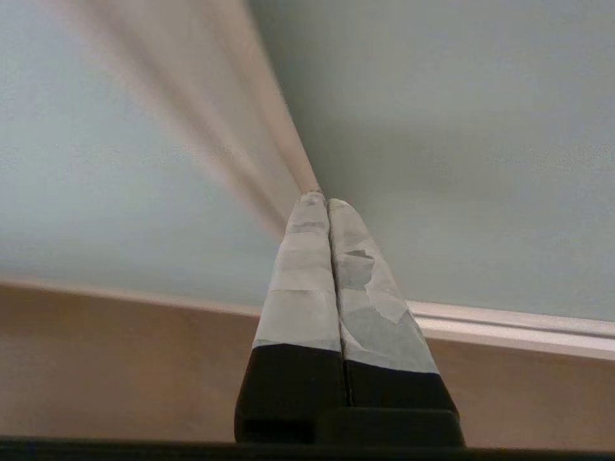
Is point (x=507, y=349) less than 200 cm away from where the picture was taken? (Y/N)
Y

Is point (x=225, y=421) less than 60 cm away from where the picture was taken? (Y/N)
N

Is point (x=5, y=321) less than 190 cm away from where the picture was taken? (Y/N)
Y

